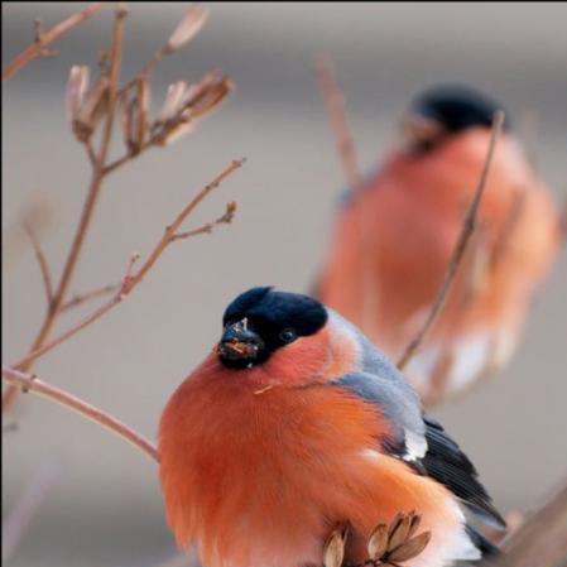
### Check whether the distance from the camera to the out-of-focus branch at (459, 249) is below 1.1 metres. True or false?
true

### What's the z-distance of the orange-breasted bullfinch at (308, 456) from the camera? Use a full sentence.
The distance between the lens and the orange-breasted bullfinch at (308, 456) is 0.596 metres.

### If I'm looking through this camera, how far away is the dried seed pod at (76, 90)? Use a full sentence.
The distance between the lens and the dried seed pod at (76, 90) is 0.546 metres.

### In this picture, how far from the camera is pixel (202, 461)? Use a full sentence.
From the viewpoint of this photo, pixel (202, 461) is 0.601 metres away.

### How far into the scene is pixel (90, 116), counting from the camera? Use a full sentence.
The distance between the camera and pixel (90, 116) comes out to 0.543 metres.

### Is pixel (411, 490) nearer than 0.4 metres to the camera or not? True or false?
false

### For this image, determine the depth of pixel (423, 566). Use a full sentence.
The estimated depth of pixel (423, 566) from the camera is 0.612 metres.

